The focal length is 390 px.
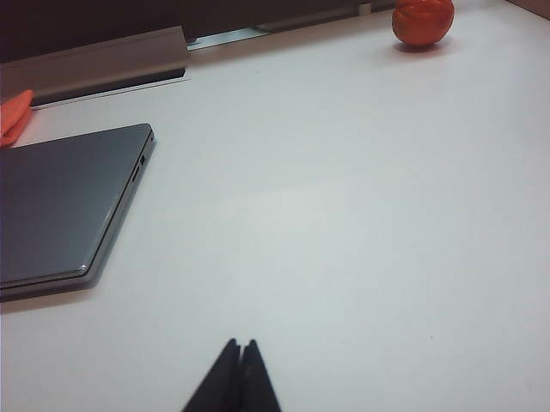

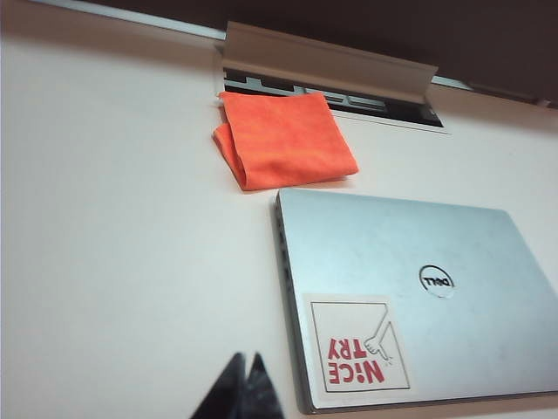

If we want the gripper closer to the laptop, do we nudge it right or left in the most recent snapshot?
right

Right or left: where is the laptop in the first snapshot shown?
left

